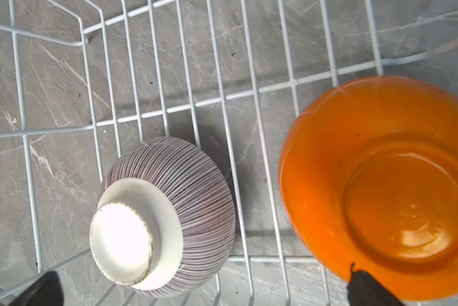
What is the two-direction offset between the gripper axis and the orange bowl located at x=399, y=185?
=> Move the gripper 8.4 cm to the right and 1.0 cm up.
